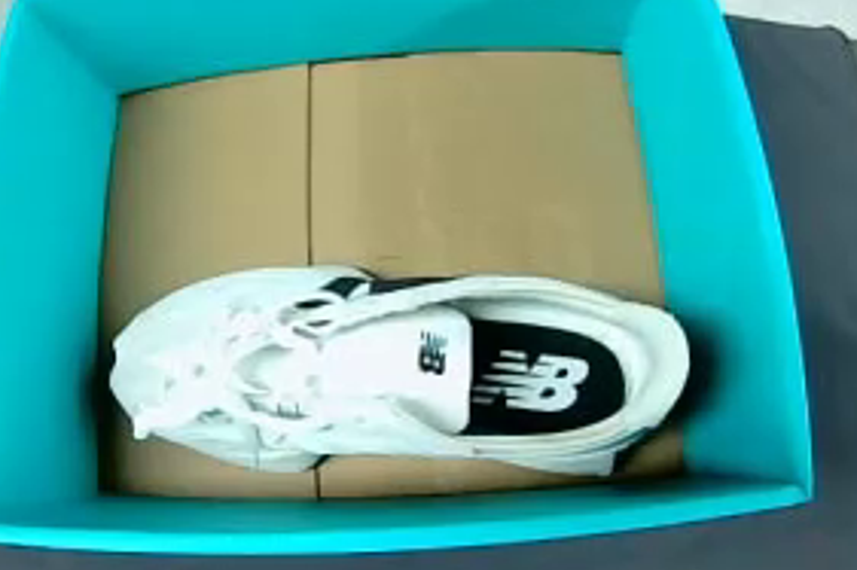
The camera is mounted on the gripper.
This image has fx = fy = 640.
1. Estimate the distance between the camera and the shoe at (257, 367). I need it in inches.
11.1 inches
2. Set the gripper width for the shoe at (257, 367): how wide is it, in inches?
2.9 inches
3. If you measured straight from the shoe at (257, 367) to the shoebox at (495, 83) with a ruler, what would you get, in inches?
9.4 inches
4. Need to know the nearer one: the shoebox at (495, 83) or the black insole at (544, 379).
The black insole
